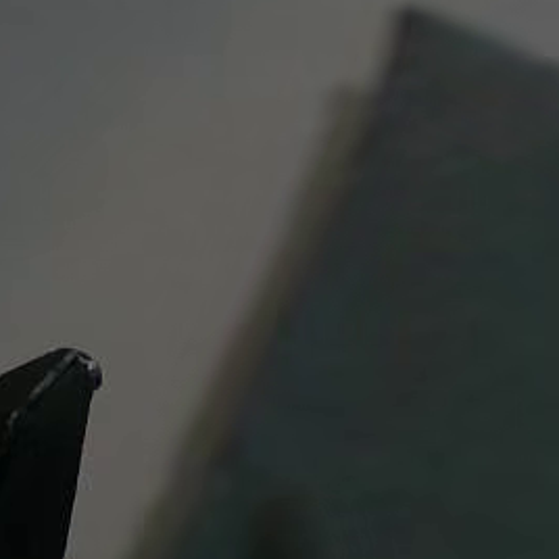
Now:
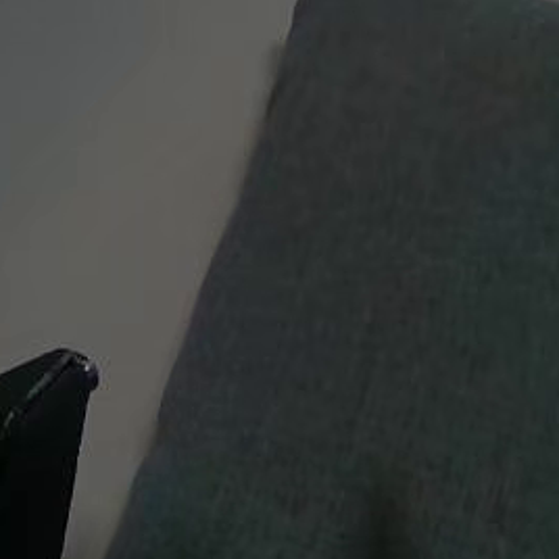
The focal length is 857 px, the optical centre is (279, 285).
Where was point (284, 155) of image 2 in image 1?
[366, 201]
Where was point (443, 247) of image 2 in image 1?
[521, 321]
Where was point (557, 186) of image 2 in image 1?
out of view
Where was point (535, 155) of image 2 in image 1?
out of view
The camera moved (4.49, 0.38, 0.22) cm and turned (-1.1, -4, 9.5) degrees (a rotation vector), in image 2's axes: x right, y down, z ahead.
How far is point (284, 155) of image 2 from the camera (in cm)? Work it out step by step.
In image 1: (366, 201)
Lens distortion: small
Without the rotation = (366, 201) rotated by (1.1, 4, -9.5) degrees = (410, 165)
Disparity in x = 410 - 284 = 126 px
Pixels from centre = 410 - 279 = 131 px
Depth = (focal length * move right - pixels from centre * move ahead) / disparity = (857 * 4.49 - 131 * 0.22) / 126 = (3847.93 - 28.82) / 126 = 3819.11 / 126 = 30.3 cm
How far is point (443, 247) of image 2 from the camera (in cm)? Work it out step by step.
In image 1: (521, 321)
Lens distortion: small
Without the rotation = (521, 321) rotated by (1.1, 4, -9.5) degrees = (588, 259)
Disparity in x = 588 - 443 = 145 px
Pixels from centre = 588 - 279 = 309 px
Depth = (focal length * move right - pixels from centre * move ahead) / disparity = (857 * 4.49 - 309 * 0.22) / 145 = (3847.93 - 67.98) / 145 = 3779.95 / 145 = 26.1 cm
